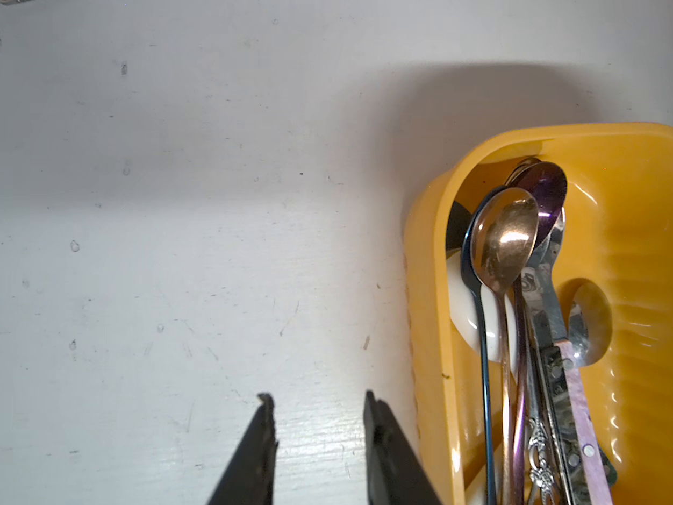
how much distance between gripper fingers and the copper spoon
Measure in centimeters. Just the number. 14.5
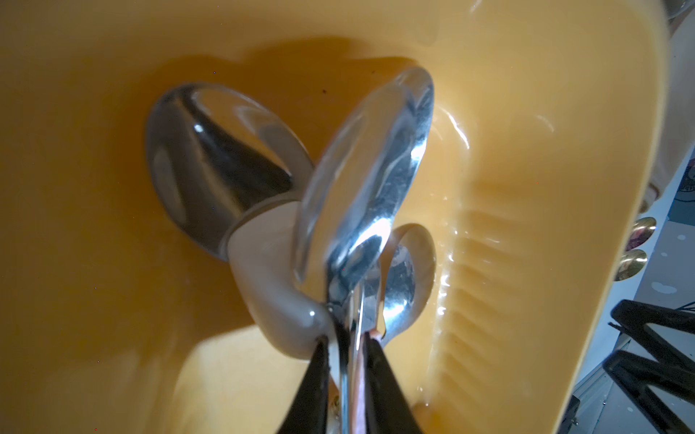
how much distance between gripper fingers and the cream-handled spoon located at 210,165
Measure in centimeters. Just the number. 7.9
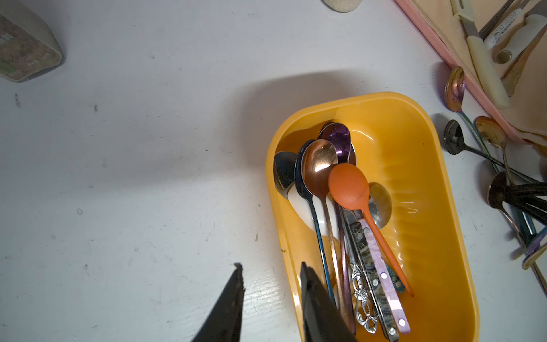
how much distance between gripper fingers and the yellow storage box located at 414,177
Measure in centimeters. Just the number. 18.7
